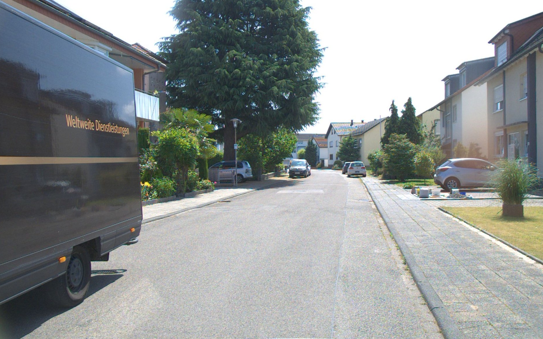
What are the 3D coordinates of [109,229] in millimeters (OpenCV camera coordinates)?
(-1928, 688, 5626)

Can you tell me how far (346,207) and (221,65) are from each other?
62.8 ft

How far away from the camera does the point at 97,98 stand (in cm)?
567

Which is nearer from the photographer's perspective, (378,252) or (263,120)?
(378,252)

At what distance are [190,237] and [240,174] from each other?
26047 mm

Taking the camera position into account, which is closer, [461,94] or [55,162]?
[55,162]

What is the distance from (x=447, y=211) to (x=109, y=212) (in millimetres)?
10344

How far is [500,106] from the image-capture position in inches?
1130

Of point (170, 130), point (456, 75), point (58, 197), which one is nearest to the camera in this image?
point (58, 197)

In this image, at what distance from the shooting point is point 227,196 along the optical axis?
72.7ft

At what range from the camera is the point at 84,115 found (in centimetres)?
513

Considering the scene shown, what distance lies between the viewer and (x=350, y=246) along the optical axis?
875 cm

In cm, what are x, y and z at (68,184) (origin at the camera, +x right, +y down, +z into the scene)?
(-205, 15, 476)

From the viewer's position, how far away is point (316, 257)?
25.3ft

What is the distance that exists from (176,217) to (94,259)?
875 cm

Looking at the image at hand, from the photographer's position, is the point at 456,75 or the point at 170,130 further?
the point at 456,75

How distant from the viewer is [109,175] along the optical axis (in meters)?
5.83

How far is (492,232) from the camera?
30.1 ft

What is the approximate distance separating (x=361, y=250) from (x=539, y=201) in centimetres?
1062

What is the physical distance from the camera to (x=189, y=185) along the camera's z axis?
2237cm

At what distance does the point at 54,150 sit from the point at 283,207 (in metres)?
11.5

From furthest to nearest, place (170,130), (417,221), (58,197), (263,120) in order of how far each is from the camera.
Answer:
(263,120), (170,130), (417,221), (58,197)

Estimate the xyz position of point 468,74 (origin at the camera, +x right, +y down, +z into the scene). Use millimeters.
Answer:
(15896, -7325, 37658)
